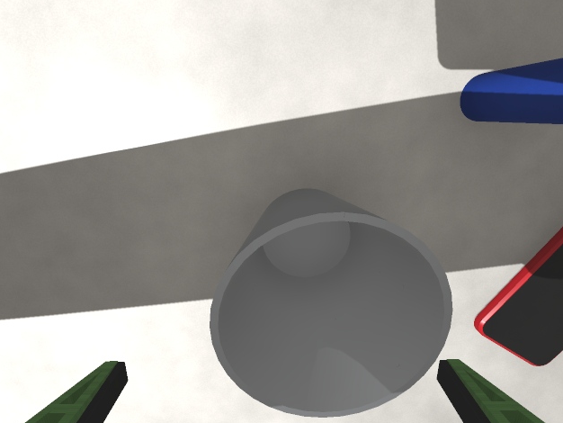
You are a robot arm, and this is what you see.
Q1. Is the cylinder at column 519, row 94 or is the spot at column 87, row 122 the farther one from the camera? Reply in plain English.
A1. Farther: the spot at column 87, row 122

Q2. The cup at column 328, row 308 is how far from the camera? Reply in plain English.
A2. 17 centimeters from the camera.

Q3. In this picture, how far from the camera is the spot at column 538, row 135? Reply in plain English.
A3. The depth is 18 centimeters.

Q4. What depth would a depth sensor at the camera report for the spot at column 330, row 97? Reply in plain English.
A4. 17 centimeters.

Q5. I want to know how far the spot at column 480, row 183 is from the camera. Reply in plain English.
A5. It's about 19 centimeters away.

